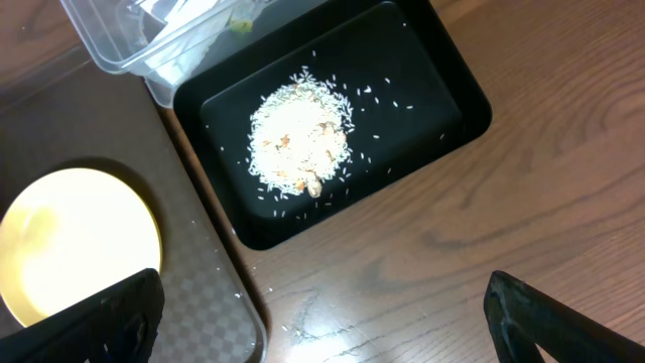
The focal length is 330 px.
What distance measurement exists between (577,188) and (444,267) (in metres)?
0.16

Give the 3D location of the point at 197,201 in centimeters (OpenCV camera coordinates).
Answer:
(-13.3, 2.3, 35.5)

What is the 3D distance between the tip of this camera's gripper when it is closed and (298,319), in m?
0.28

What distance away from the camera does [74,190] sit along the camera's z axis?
367 mm

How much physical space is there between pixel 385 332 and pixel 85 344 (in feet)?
1.06

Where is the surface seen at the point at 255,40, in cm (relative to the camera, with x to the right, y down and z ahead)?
(-6.8, -14.8, 34.8)

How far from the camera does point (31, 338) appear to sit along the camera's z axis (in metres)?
0.06

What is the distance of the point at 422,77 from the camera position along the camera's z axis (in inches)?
13.61

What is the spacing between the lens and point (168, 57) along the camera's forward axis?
319mm

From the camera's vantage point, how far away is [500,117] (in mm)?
339

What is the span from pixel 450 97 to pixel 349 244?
0.617 feet

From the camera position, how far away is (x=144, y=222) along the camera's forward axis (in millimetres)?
357

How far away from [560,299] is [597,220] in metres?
0.09

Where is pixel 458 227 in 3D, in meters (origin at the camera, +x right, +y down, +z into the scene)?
(0.143, 0.049, 0.338)

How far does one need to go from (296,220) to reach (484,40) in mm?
275

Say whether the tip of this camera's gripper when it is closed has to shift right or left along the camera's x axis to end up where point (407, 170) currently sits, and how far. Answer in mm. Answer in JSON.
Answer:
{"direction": "right", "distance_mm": 91}

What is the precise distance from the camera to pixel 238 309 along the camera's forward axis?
351 mm

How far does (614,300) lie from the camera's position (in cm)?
32.5

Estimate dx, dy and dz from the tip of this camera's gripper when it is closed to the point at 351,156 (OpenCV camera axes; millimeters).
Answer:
(33, -59, 251)

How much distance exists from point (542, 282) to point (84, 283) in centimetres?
49.1

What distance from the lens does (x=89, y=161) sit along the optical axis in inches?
14.51

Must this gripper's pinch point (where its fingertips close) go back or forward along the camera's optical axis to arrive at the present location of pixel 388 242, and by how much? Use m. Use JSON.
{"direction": "forward", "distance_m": 0.248}
